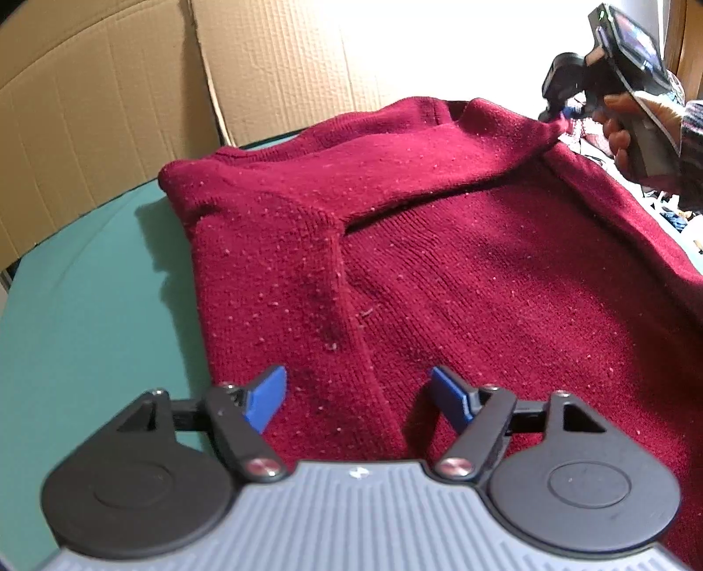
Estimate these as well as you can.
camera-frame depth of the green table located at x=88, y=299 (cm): 21
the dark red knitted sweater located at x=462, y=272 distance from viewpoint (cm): 20
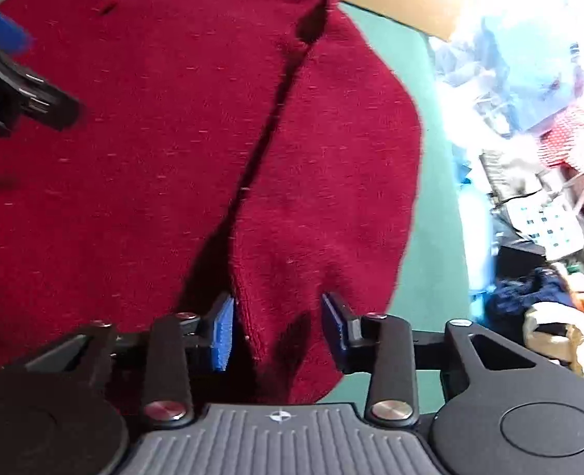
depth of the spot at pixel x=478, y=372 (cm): 7
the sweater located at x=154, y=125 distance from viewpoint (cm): 20
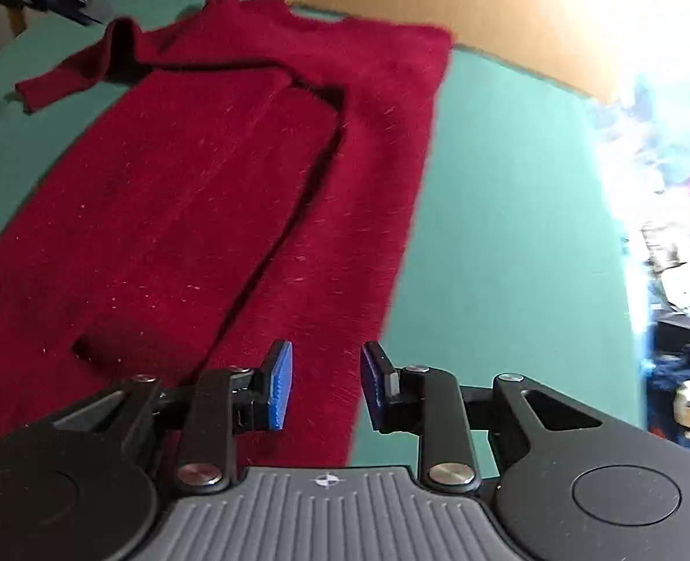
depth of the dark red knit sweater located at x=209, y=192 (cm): 28
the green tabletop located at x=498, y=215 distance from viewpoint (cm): 33
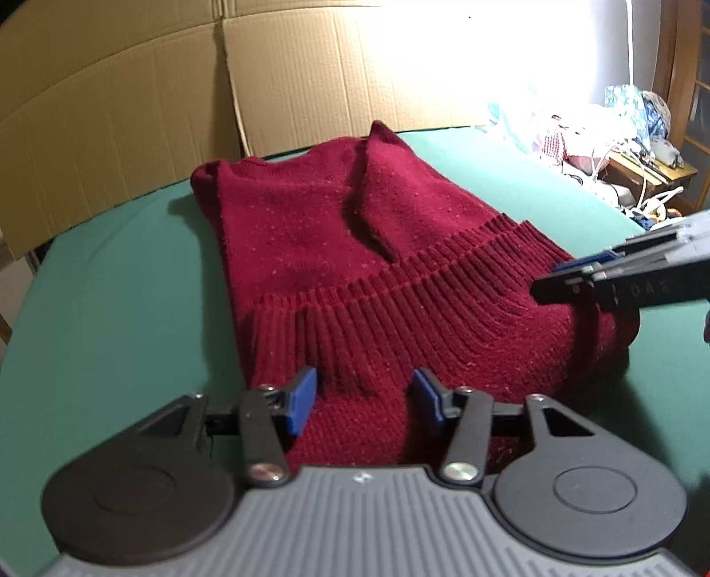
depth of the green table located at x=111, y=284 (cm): 26
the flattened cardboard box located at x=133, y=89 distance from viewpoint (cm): 33
